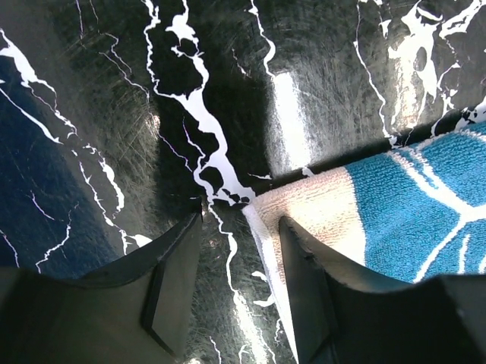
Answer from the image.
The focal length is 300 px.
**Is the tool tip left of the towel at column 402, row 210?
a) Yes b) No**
a

